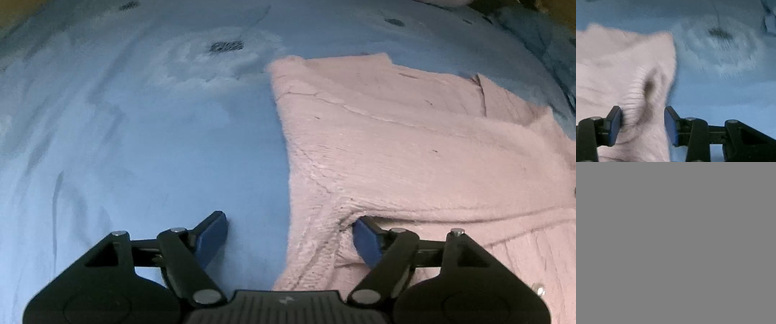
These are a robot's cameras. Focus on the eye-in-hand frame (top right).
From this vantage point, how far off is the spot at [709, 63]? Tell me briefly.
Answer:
The depth of the spot at [709, 63] is 27.8 cm.
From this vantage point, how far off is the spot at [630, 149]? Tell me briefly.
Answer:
The depth of the spot at [630, 149] is 15.6 cm.
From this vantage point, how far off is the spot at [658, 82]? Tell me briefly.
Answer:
The depth of the spot at [658, 82] is 20.0 cm.
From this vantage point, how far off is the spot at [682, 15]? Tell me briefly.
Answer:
The depth of the spot at [682, 15] is 39.5 cm.
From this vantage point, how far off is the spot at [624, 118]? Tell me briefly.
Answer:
The depth of the spot at [624, 118] is 15.6 cm.
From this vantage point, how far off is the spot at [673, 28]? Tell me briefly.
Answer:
The depth of the spot at [673, 28] is 34.7 cm.
